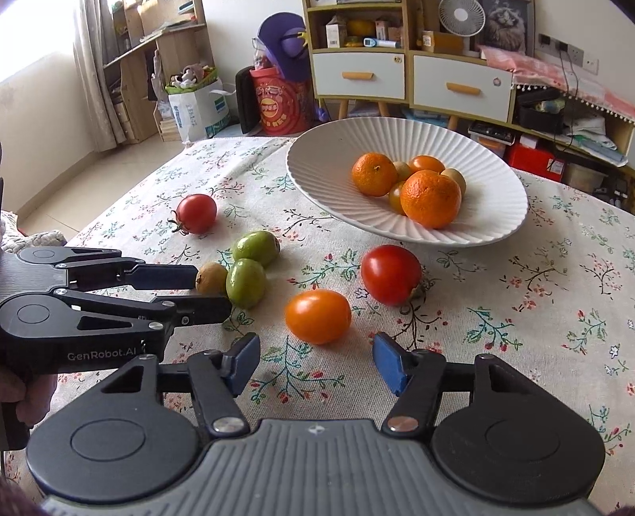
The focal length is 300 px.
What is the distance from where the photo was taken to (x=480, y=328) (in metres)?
0.159

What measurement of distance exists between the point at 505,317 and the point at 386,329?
8.1 cm

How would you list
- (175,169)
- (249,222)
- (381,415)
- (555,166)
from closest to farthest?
(381,415)
(249,222)
(175,169)
(555,166)

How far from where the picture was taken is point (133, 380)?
0.072 metres

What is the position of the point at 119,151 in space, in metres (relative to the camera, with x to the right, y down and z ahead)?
(-1.460, -0.881, 1.719)

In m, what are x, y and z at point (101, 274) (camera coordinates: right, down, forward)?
(-0.140, 0.003, 0.156)

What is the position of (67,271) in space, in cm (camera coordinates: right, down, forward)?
(-14.8, 0.1, 13.1)

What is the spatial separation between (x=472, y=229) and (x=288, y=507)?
193 millimetres

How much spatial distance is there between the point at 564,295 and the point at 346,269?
0.562 ft

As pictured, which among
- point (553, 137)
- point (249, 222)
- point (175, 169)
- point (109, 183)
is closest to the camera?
point (249, 222)

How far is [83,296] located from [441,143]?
1.081 ft

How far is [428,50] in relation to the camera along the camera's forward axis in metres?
0.751

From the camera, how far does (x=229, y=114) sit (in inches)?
56.93

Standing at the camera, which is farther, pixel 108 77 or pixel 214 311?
pixel 108 77

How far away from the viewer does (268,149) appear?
370 mm

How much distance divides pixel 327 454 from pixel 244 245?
0.575 ft

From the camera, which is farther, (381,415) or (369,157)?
(369,157)

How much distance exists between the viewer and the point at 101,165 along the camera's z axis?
1596mm

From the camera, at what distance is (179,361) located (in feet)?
0.549

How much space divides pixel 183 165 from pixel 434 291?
0.385 m

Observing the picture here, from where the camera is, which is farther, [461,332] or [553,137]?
[553,137]

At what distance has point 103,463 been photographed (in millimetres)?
35

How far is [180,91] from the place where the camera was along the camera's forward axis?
1.191 metres
